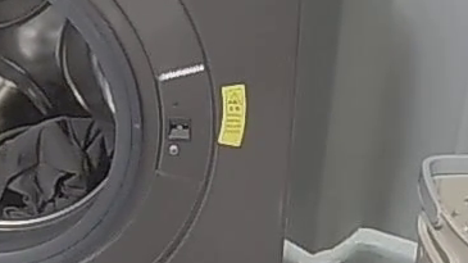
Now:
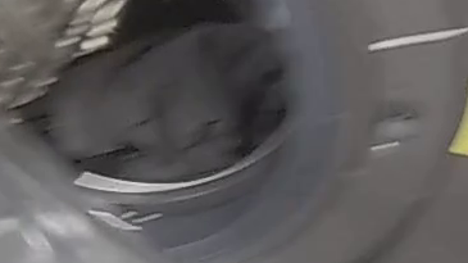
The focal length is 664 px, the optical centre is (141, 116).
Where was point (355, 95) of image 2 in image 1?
[153, 111]
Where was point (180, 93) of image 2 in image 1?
[44, 156]
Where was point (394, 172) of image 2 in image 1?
[181, 168]
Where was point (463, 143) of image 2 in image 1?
[220, 138]
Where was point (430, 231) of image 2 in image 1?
[210, 211]
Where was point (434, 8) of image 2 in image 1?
[191, 55]
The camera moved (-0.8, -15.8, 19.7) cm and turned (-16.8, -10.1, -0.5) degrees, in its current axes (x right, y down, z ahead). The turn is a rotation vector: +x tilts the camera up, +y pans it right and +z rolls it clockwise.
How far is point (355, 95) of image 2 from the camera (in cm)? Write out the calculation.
Match in image 1: (153, 111)
Lens distortion: too large to triangulate
Estimated depth ~ 34.9 cm
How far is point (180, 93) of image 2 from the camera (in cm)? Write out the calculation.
Match in image 1: (44, 156)
Lens distortion: small
With the camera's turn undone = (44, 156) rotated by (16.8, 10.1, 0.5) degrees = (162, -42)
Parallax in y = -42 - 93 = -135 px
Pixels from centre = -42 - 116 = -158 px
Depth = (focal length * move down - pixels from centre * move ahead) / parallax = (664 * (-15.8) - (-158) * 19.7) / (-135) = (-10491.2 - (-3112.6)) / (-135) = -7378.6 / (-135) = 54.7 cm
